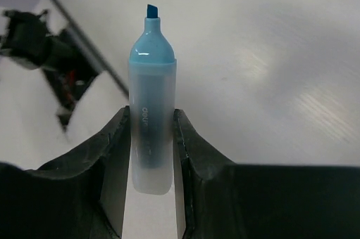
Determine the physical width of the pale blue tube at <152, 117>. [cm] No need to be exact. 2 centimeters
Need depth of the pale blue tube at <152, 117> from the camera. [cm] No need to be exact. 14 centimeters
